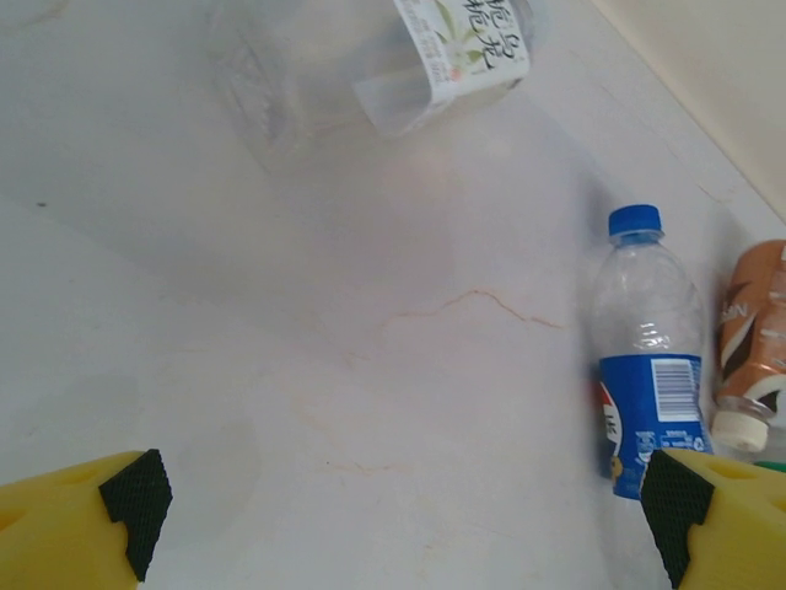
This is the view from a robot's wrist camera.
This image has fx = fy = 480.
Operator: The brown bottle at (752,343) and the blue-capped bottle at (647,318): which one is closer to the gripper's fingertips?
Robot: the blue-capped bottle
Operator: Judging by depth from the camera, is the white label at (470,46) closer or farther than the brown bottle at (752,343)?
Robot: closer
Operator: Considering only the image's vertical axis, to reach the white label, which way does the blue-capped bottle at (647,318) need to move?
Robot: up
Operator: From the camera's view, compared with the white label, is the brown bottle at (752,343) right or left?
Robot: right
